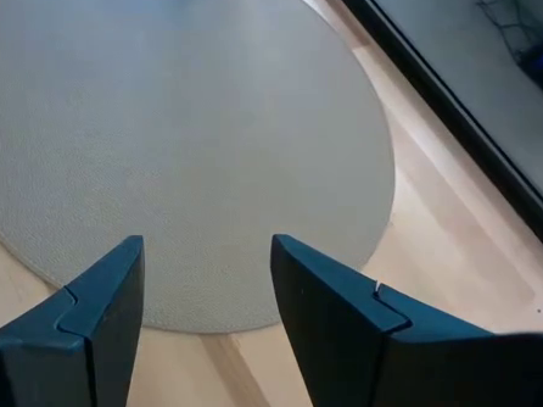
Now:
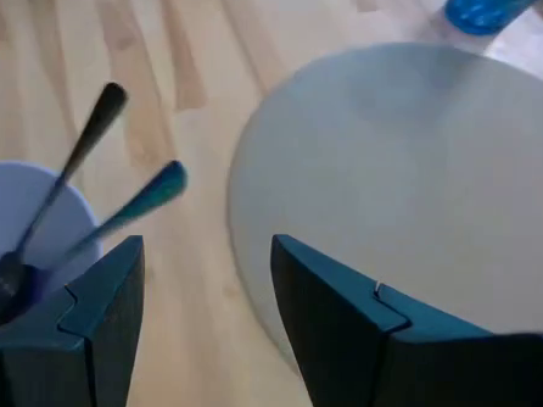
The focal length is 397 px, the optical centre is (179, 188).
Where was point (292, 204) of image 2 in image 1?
[24, 93]
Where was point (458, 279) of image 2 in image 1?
[205, 150]
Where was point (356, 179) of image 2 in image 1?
[98, 64]
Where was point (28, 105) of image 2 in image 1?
out of view
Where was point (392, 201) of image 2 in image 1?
[137, 84]
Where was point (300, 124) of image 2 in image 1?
[32, 11]
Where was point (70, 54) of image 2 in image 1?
out of view
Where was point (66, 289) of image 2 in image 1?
on the gripper
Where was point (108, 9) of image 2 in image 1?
out of view
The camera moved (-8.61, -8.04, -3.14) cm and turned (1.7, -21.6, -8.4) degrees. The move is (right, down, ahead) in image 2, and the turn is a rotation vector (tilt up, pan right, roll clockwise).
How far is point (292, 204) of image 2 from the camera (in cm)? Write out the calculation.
Same point in image 1: (24, 93)
Lens distortion: small
Without the rotation = (24, 93) rotated by (-1.7, 21.6, 8.4) degrees = (194, 101)
Parallax in y = 101 - 204 = -103 px
Pixels from centre = 101 - 188 = -87 px
Depth = (focal length * move down - pixels from centre * move ahead) / parallax = (397 * (-8.04) - (-87) * (-3.14)) / (-103) = (-3191.88 - 273.18) / (-103) = -3465.06 / (-103) = 33.6 cm
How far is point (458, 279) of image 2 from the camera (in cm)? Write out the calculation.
Same point in image 1: (205, 150)
Lens distortion: small
Without the rotation = (205, 150) rotated by (-1.7, 21.6, 8.4) degrees = (371, 175)
Parallax in y = 175 - 279 = -104 px
Pixels from centre = 175 - 188 = -13 px
Depth = (focal length * move down - pixels from centre * move ahead) / parallax = (397 * (-8.04) - (-13) * (-3.14)) / (-104) = (-3191.88 - 40.82) / (-104) = -3232.7 / (-104) = 31.1 cm
